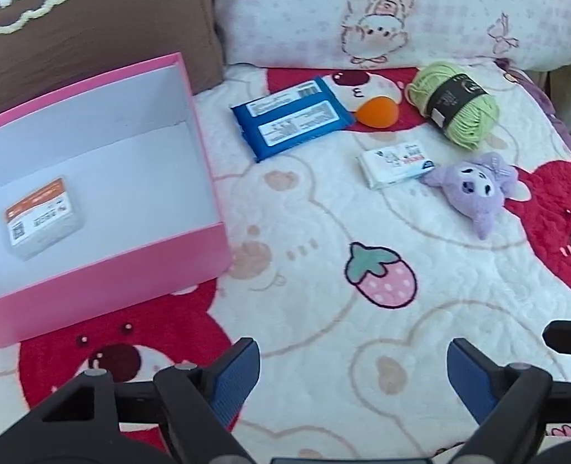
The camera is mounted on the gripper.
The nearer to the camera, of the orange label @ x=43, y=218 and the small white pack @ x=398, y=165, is the orange label.
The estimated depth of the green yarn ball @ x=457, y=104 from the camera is 44.5 centimeters.
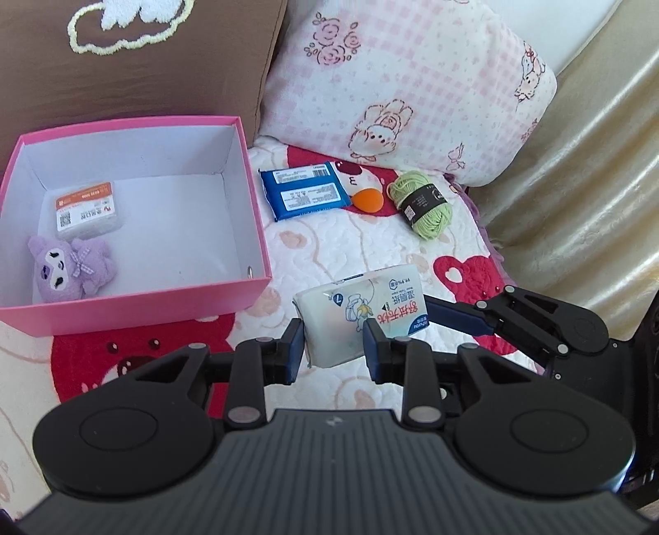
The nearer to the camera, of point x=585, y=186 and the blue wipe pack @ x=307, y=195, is the blue wipe pack @ x=307, y=195.
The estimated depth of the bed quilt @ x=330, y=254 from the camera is 43.1 centimeters.
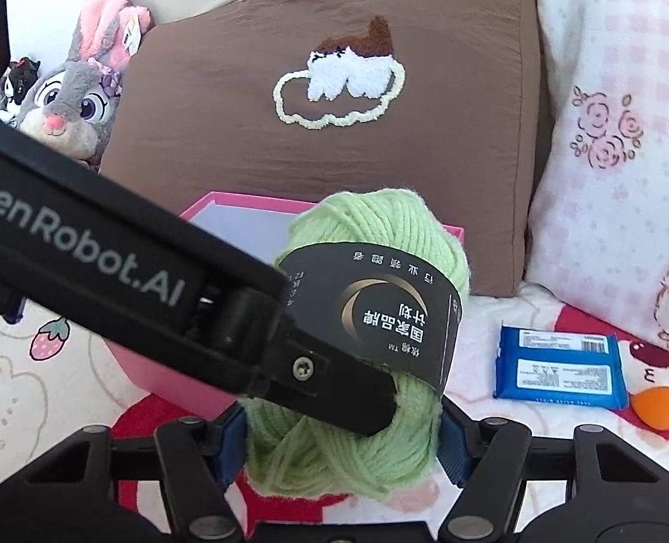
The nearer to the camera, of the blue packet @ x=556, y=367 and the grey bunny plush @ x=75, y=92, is the blue packet.
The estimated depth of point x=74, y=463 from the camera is 7.3 centimeters.
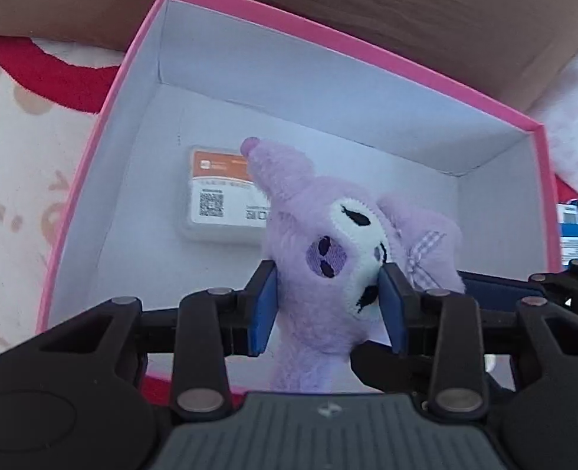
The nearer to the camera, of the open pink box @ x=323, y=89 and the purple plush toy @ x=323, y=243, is the purple plush toy.
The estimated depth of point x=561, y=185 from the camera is 44.3 centimeters.
